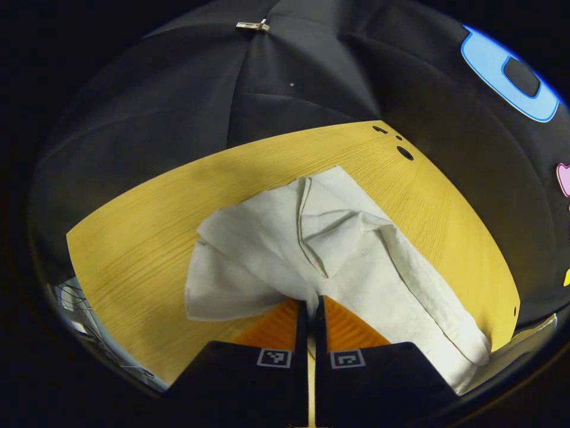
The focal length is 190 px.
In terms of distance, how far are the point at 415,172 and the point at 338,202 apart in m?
0.287

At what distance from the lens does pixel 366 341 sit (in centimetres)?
6.8

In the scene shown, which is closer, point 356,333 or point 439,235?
point 356,333

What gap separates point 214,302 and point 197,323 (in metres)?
0.025

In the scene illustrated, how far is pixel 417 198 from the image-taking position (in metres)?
0.275

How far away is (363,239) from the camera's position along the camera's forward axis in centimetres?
17.6

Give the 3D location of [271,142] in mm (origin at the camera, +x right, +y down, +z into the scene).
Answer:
(-22, -114, 251)

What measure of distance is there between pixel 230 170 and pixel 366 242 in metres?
0.169

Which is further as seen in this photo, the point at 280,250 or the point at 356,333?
the point at 280,250

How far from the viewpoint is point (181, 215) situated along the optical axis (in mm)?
156

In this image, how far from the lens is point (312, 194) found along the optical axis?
18.8cm

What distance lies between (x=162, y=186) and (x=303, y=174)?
163 mm

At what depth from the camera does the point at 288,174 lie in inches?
8.62

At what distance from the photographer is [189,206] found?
16.3 centimetres

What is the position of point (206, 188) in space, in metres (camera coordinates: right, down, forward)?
(-0.079, -0.029, 0.179)

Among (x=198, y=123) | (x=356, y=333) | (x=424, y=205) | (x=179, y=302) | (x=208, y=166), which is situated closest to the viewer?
(x=356, y=333)

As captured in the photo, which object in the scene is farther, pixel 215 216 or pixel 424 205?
pixel 424 205

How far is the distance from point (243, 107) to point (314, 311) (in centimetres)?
52.6

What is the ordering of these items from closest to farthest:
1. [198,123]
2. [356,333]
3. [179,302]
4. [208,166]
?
[356,333] < [179,302] < [208,166] < [198,123]

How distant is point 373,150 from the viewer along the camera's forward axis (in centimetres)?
33.3

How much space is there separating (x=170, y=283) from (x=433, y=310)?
26.3 cm

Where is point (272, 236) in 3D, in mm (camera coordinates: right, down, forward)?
(-10, 21, 156)

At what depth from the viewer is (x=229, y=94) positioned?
372 millimetres
